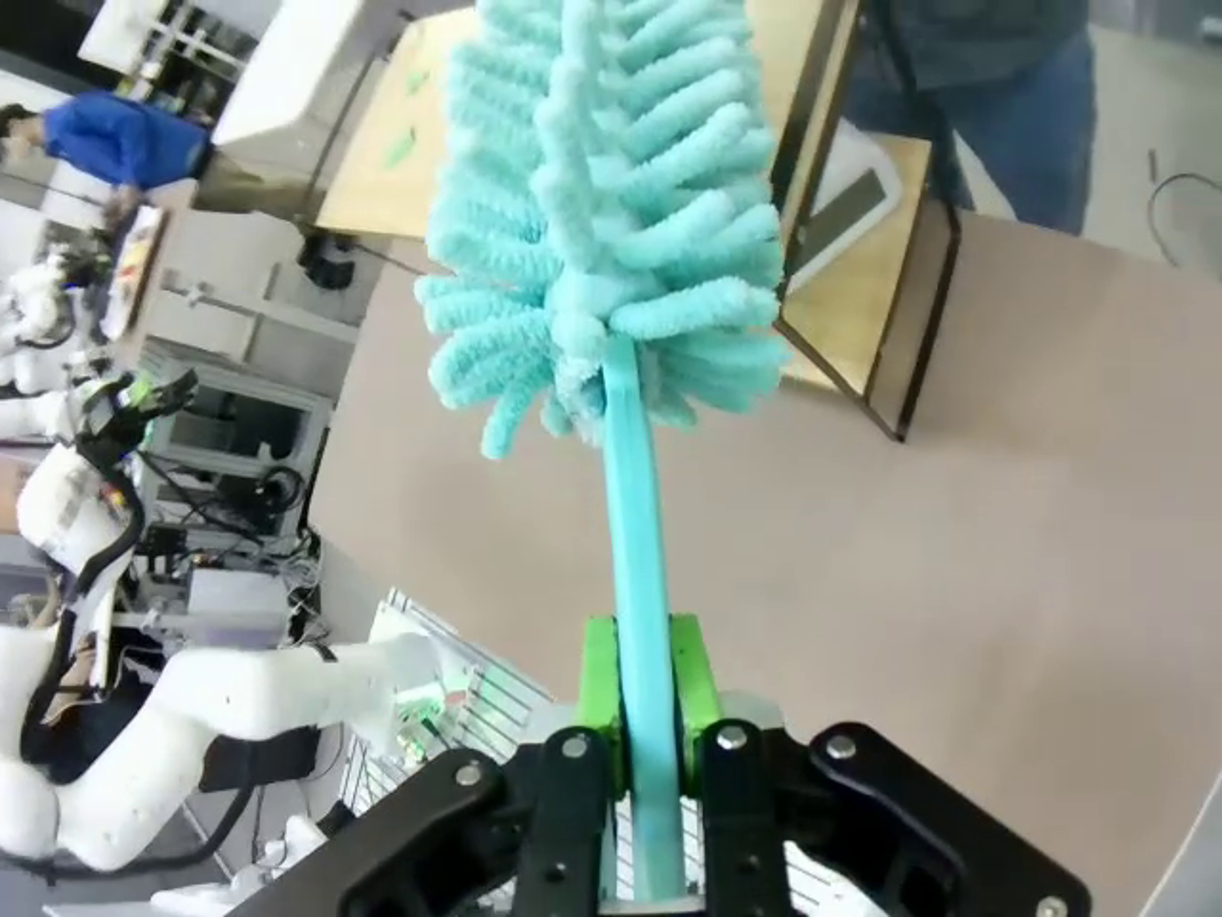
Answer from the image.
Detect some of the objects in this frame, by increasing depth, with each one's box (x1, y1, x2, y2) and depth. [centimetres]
- wooden shelf: [781, 136, 932, 392], 44.6 cm
- wooden shelf: [317, 0, 861, 241], 45.3 cm
- white wire rack: [342, 590, 878, 917], 94.0 cm

